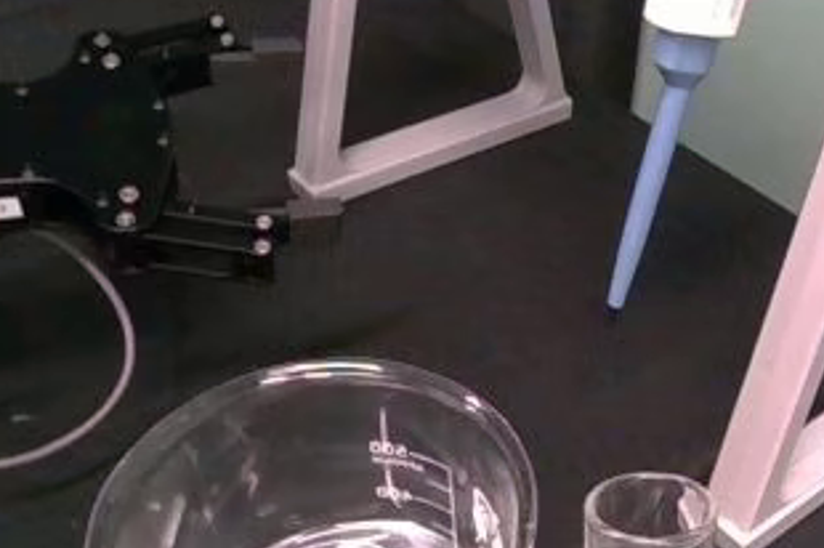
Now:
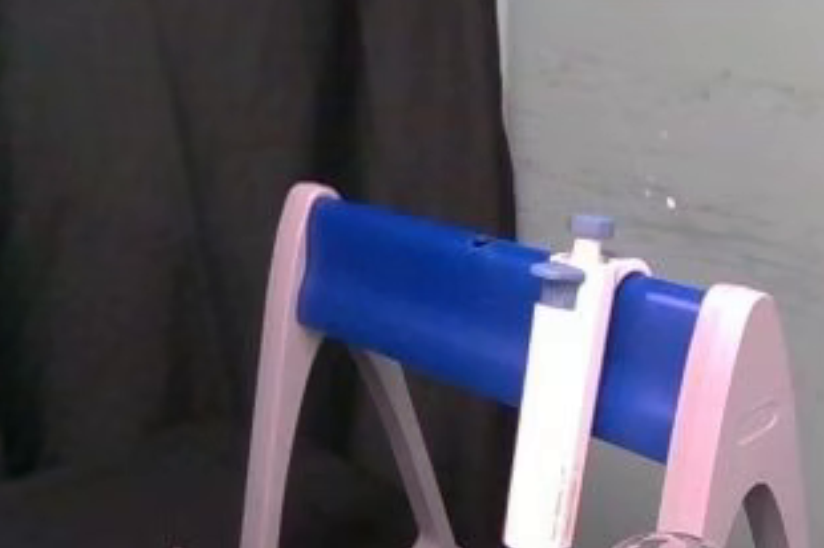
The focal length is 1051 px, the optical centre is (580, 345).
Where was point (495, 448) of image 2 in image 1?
[612, 20]
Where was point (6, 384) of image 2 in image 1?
out of view
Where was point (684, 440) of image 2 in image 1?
out of view
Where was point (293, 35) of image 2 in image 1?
out of view
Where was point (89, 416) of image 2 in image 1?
out of view
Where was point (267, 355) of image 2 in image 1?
out of view
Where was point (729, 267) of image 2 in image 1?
out of view
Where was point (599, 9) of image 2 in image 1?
out of view
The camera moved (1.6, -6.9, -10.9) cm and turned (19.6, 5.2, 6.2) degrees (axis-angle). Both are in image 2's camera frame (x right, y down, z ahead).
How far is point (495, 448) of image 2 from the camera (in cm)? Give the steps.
Same point in image 1: (612, 20)
Lens distortion: small
With the camera's turn undone = (612, 20) rotated by (-19.6, -5.2, -6.2) degrees = (502, 392)
Parallax in y = 392 − 448 = -56 px
Pixels from centre = 392 − 345 = 47 px
Depth = (focal length × move down − pixels from centre × move ahead) ÷ parallax = (1051 × (-6.9) − 47 × (-10.9)) ÷ (-56) = (-7251.9 − (-512.3)) ÷ (-56) = -6739.6 ÷ (-56) = 120.4 cm
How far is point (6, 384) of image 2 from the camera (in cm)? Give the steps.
Same point in image 1: out of view, so can't triangulate
Depth ≈ 83.6 cm
